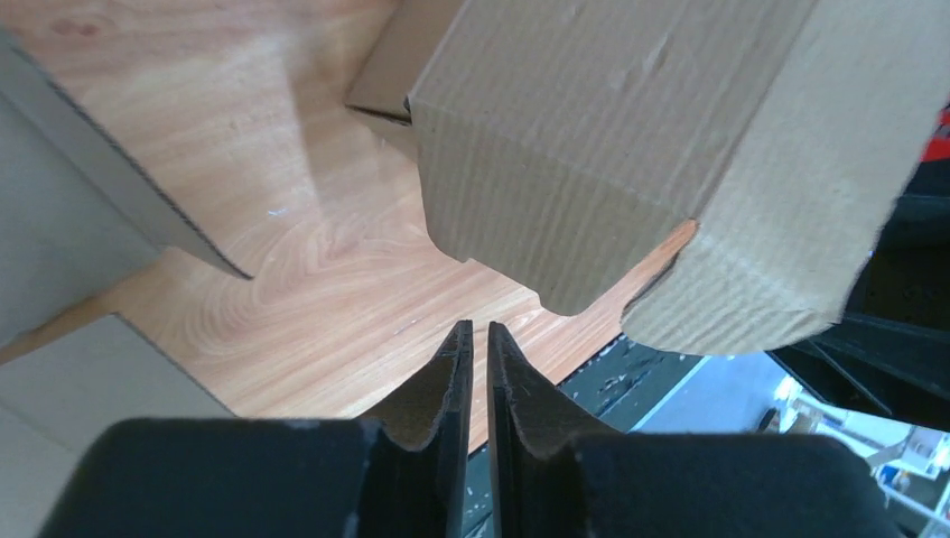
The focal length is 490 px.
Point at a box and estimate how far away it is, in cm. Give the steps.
Pixel: (602, 120)
Opposite edges: (420, 177), (907, 177)
Size in pixels = 907 - 420 = 487 px
Actual size ~ 13.8 cm
Distance = focal length * actual size / size in pixels = 490 * 13.8 / 487 = 13.9 cm
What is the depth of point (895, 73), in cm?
12.8
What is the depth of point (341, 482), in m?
0.031
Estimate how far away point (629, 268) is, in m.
0.133
